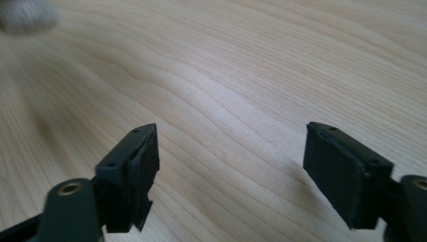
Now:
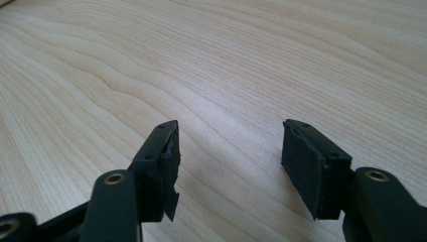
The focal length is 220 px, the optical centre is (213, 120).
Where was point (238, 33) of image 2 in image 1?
[253, 22]
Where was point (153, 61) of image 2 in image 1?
[172, 50]
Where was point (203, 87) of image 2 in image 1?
[223, 75]
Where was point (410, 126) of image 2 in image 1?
[419, 111]
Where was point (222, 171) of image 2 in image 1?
[244, 154]
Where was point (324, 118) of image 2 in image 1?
[338, 104]
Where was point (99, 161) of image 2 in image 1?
hidden
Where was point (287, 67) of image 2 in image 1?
[302, 55]
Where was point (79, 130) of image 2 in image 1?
[107, 117]
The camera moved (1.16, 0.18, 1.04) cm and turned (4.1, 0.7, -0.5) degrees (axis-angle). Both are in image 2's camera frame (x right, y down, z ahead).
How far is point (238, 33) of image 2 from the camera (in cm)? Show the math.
Match in image 1: (253, 22)
Lens distortion: small
Without the rotation = (253, 22) rotated by (-4.1, -0.7, 0.5) degrees = (250, 41)
Parallax in x = 250 - 238 = 12 px
Pixels from centre = 250 - 213 = 37 px
Depth = (focal length × move right - pixels from centre × move ahead) / parallax = (220 × 1.16 - 37 × 1.04) / 12 = (255.2 - 38.48) / 12 = 216.72 / 12 = 18.1 cm
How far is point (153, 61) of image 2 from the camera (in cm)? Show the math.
Match in image 1: (172, 50)
Lens distortion: small
Without the rotation = (172, 50) rotated by (-4.1, -0.7, 0.5) degrees = (171, 66)
Parallax in x = 171 - 153 = 18 px
Pixels from centre = 171 - 213 = -42 px
Depth = (focal length × move right - pixels from centre × move ahead) / parallax = (220 × 1.16 - (-42) × 1.04) / 18 = (255.2 - (-43.68)) / 18 = 298.88 / 18 = 16.6 cm
